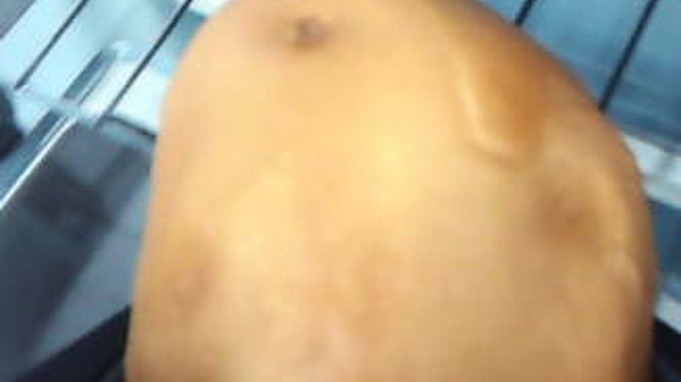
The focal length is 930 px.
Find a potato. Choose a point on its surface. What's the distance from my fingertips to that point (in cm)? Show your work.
Where the fingertips would meet: pixel (397, 312), depth ~ 13.4 cm
Potato: pixel (389, 337), depth ~ 8.0 cm
Ahead = object depth - fingertip depth = 8.0 - 13.4 = -5.4 cm
Right of the fingertips ~ -0.1 cm
Down from the fingertips ~ -0.8 cm
Distance = sqrt(ahead**2 + right**2 + down**2) = sqrt((-5.4)**2 + (-0.1)**2 + (-0.8)**2) = 5.5 cm
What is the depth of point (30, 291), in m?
0.26
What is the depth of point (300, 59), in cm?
9.1
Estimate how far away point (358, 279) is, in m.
0.08
